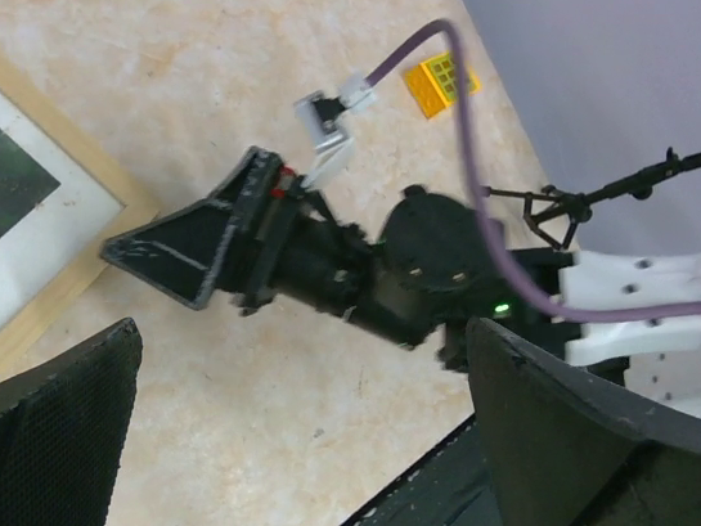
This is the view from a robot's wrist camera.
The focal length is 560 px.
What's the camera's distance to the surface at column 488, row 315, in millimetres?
I'd say 335 mm.
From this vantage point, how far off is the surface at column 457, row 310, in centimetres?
Roughly 33.0 cm from the viewpoint.
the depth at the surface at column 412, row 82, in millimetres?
Estimated at 712 mm.
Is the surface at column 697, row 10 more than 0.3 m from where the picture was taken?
yes
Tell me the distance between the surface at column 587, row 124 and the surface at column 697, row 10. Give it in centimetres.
18.7 cm
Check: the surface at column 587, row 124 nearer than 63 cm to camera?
no
